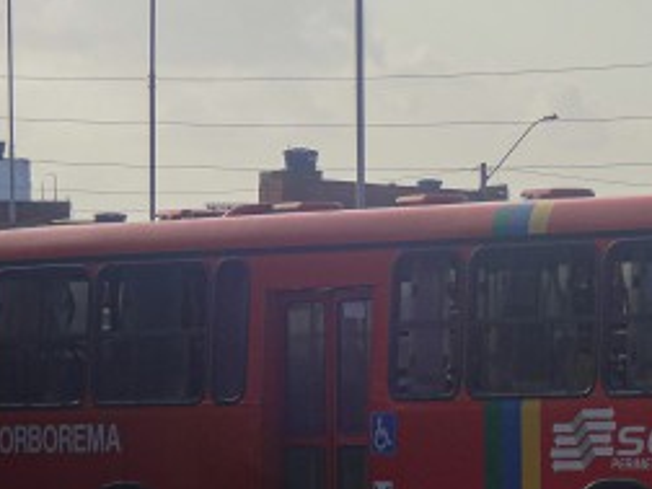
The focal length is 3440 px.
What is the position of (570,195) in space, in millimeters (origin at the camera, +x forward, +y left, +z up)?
(23603, -1677, 337)

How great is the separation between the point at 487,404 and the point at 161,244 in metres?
3.59

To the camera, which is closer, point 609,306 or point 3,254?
point 609,306

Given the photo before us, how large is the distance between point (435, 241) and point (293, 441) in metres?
1.95

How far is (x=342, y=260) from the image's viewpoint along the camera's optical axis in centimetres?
2446

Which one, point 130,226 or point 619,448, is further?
point 130,226

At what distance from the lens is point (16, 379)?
2722cm

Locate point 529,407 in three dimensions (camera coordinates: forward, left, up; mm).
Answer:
(23066, -1363, -1094)

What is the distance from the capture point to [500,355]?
76.6 feet

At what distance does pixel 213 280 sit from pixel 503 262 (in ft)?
9.14

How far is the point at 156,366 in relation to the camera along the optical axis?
1017 inches

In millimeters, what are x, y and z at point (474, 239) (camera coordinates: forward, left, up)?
(23606, -1020, 36)

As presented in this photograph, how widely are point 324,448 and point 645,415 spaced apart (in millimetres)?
3082

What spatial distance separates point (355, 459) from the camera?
24.2m

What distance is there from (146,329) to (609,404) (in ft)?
15.7

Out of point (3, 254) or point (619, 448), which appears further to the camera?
point (3, 254)

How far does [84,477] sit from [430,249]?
393 cm

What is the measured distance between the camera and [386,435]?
944 inches

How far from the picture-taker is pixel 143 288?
85.5 ft

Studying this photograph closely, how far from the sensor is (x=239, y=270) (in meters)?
25.2

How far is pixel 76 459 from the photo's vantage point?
26361 mm
